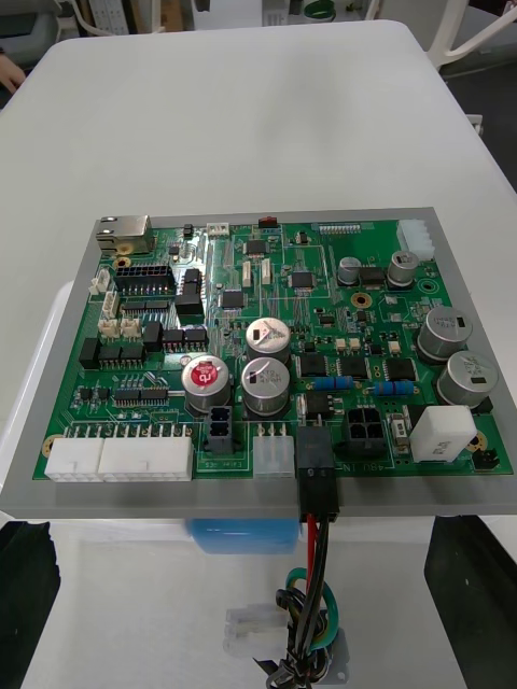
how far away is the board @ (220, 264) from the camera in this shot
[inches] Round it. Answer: Approximately 9 inches.
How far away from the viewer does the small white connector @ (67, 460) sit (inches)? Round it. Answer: Approximately 6 inches.
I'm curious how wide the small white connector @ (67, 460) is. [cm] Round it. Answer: Approximately 2 centimetres.
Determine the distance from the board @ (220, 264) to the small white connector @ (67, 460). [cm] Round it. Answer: Approximately 12 centimetres.
